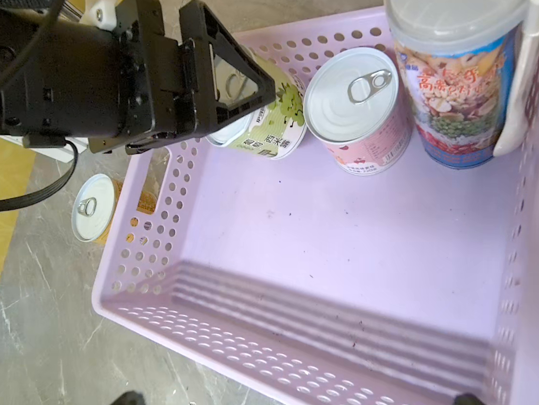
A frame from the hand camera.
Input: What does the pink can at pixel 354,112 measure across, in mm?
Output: 70 mm
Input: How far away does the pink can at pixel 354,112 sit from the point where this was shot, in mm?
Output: 247 mm
